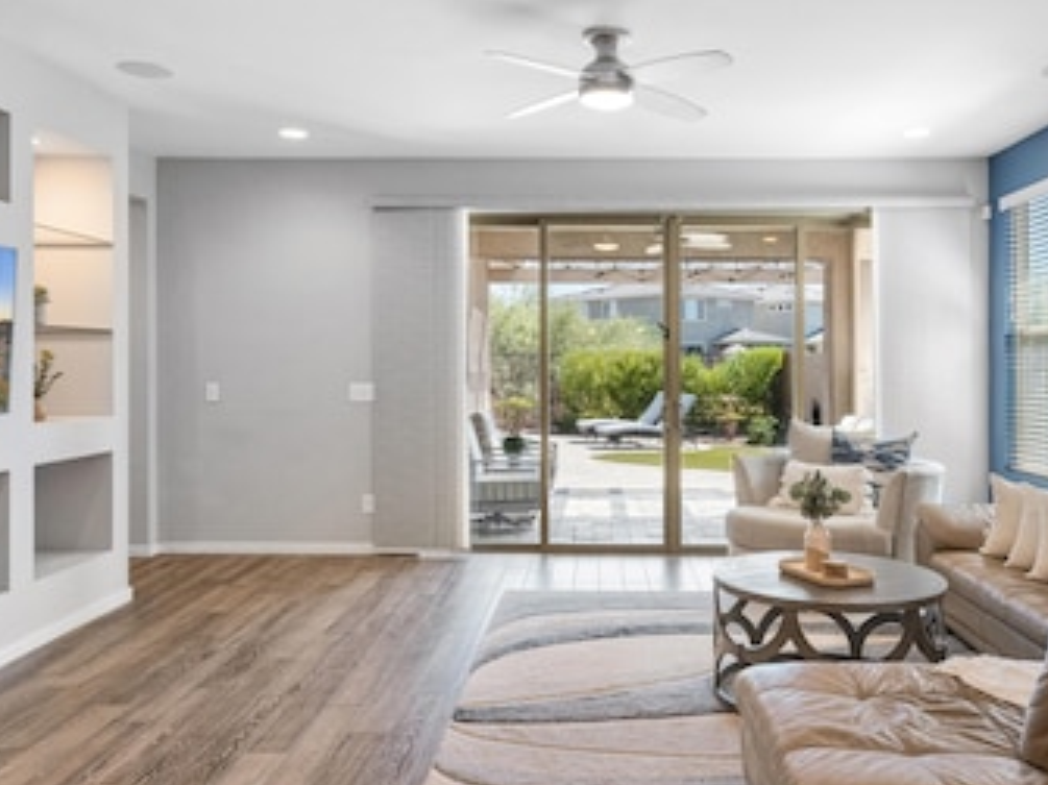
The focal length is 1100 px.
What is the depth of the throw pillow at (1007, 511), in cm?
509.0
